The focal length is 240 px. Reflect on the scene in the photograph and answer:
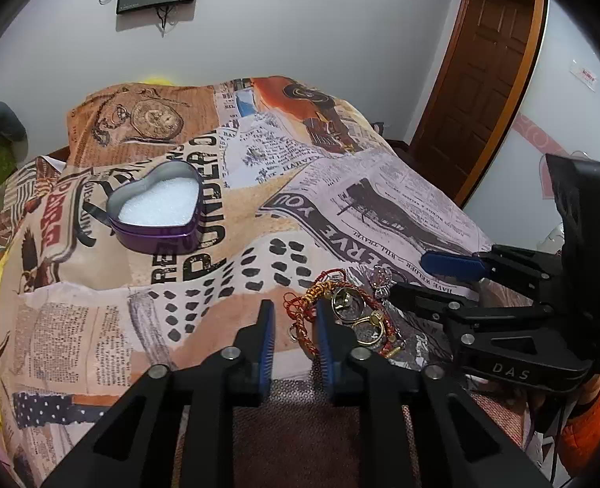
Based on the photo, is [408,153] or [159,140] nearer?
[159,140]

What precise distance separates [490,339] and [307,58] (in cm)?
160.3

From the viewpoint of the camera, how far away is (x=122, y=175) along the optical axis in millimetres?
244

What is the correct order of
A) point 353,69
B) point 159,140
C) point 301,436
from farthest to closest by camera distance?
point 353,69 > point 159,140 > point 301,436

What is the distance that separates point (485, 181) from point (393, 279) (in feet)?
3.966

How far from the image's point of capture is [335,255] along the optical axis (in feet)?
0.590

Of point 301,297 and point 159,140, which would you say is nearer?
point 301,297

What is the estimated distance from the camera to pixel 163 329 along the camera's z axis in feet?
0.466

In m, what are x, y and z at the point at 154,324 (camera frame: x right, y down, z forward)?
(-0.103, 0.057, 0.143)

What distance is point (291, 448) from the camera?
0.076m

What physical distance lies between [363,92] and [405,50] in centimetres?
54.1

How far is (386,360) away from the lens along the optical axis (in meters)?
0.075

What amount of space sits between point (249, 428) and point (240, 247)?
12.9cm

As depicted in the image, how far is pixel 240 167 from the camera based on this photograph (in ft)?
0.914

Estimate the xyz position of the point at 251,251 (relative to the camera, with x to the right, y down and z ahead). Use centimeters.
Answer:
(-3.4, 0.5, 16.6)

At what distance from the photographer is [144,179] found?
7.86 inches

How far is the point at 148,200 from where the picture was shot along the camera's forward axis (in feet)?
0.638
